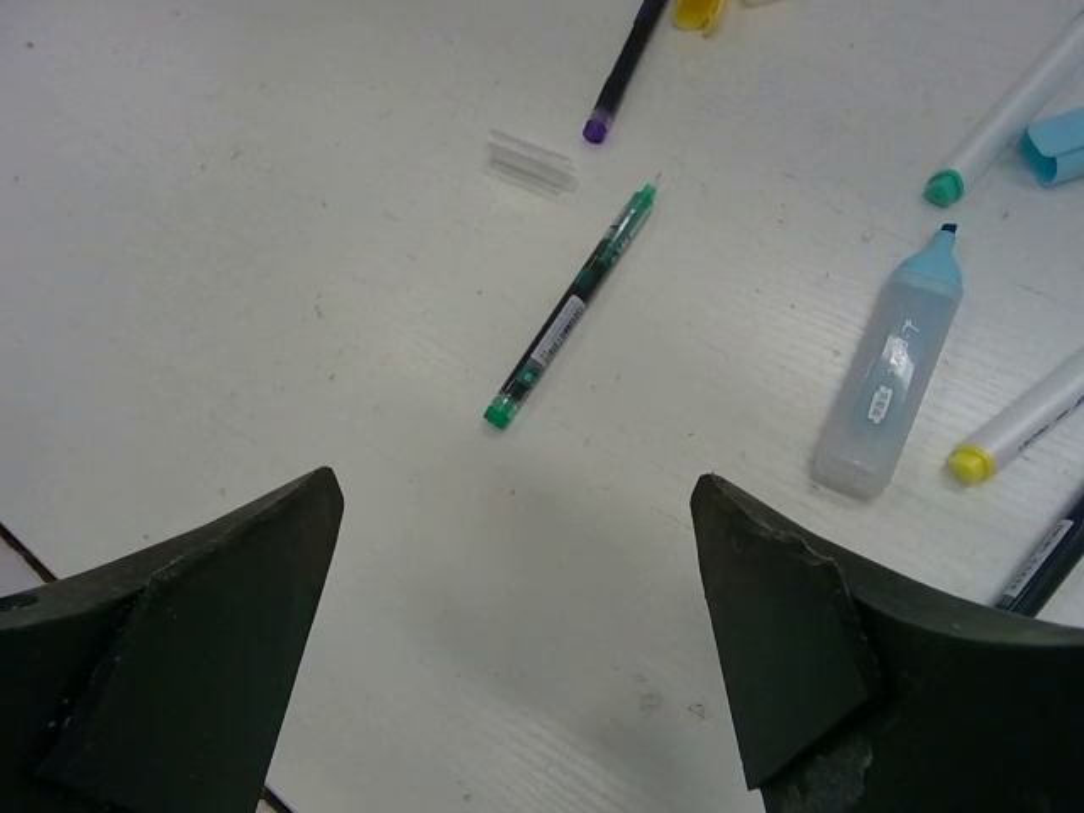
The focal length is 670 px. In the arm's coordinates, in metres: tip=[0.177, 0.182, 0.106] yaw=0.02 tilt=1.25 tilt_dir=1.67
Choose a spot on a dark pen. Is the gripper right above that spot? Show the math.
Dark pen: pixel (622, 77)
Where the gripper would land: (586, 553)
Offset right in the picture ≈ 0.023 m
Offset up in the picture ≈ 0.202 m
Picture right, in the arm's axes = (cos(yaw), sin(yaw)) = (cos(0.02), sin(0.02)) = (1.000, 0.020)
Picture up, in the arm's axes = (-sin(yaw), cos(yaw)) = (-0.020, 1.000)
Move = offset right · picture right + offset up · picture up = 0.023 · (1.000, 0.020) + 0.202 · (-0.020, 1.000) = (0.019, 0.202) m
New position = tip + move = (0.177, 0.182) + (0.019, 0.202) = (0.196, 0.384) m
Length of the move = √(0.019² + 0.202²) = 0.203 m
Lined up (within 0.02 m)? 0.203 ≥ 0.02, so no
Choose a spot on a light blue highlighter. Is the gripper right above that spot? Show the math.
Light blue highlighter: pixel (884, 371)
Where the gripper would land: (586, 553)
Offset right in the picture ≈ 0.104 m
Offset up in the picture ≈ 0.054 m
Picture right, in the arm's axes = (cos(yaw), sin(yaw)) = (cos(0.02), sin(0.02)) = (1.000, 0.020)
Picture up, in the arm's axes = (-sin(yaw), cos(yaw)) = (-0.020, 1.000)
Move = offset right · picture right + offset up · picture up = 0.104 · (1.000, 0.020) + 0.054 · (-0.020, 1.000) = (0.103, 0.056) m
New position = tip + move = (0.177, 0.182) + (0.103, 0.056) = (0.280, 0.238) m
Length of the move = √(0.103² + 0.056²) = 0.117 m
Lined up (within 0.02 m)? 0.117 ≥ 0.02, so no
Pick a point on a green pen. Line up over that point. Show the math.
Green pen: pixel (571, 309)
Where the gripper would land: (586, 553)
Offset right in the picture ≈ -0.001 m
Offset up in the picture ≈ 0.091 m
Picture right, in the arm's axes = (cos(yaw), sin(yaw)) = (cos(0.02), sin(0.02)) = (1.000, 0.020)
Picture up, in the arm's axes = (-sin(yaw), cos(yaw)) = (-0.020, 1.000)
Move = offset right · picture right + offset up · picture up = -0.001 · (1.000, 0.020) + 0.091 · (-0.020, 1.000) = (-0.003, 0.091) m
New position = tip + move = (0.177, 0.182) + (-0.003, 0.091) = (0.174, 0.273) m
Length of the move = √((-0.003)² + 0.091²) = 0.091 m
Already lined up (within 0.02 m)? 0.091 ≥ 0.02, so no
